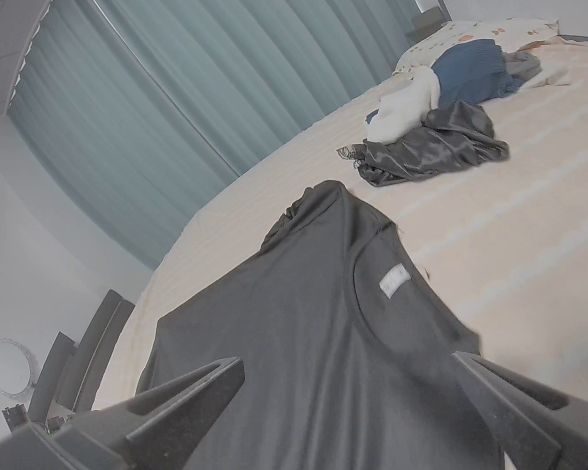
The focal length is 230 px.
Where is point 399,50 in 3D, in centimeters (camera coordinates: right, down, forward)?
(64.2, -126.4, 118.8)

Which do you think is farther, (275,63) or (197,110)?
(197,110)

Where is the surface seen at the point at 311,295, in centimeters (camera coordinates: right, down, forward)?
(2.0, 7.3, 27.2)

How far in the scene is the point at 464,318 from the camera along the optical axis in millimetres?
140

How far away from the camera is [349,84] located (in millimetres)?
1351

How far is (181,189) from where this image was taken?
1893mm

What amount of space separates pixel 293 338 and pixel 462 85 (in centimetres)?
48.5

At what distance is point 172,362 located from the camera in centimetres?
39.1

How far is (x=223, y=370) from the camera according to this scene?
0.081 meters

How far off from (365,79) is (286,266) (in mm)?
1541

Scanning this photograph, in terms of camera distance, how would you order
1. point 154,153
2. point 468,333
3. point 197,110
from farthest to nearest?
point 154,153
point 197,110
point 468,333

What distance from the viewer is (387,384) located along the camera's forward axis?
146 mm

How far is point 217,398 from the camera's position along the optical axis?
73 millimetres

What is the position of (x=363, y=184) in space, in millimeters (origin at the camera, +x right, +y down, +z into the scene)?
(119, -89, 383)

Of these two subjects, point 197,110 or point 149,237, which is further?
point 149,237

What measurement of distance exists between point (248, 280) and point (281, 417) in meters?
0.244

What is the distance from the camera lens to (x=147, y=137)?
162.5 centimetres

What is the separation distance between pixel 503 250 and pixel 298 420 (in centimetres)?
24.2

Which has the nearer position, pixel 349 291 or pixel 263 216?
pixel 349 291

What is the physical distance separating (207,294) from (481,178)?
0.532 meters

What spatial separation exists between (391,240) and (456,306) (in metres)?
0.112

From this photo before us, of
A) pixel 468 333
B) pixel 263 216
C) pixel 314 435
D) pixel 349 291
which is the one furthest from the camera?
pixel 263 216

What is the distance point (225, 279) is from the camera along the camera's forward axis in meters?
0.472
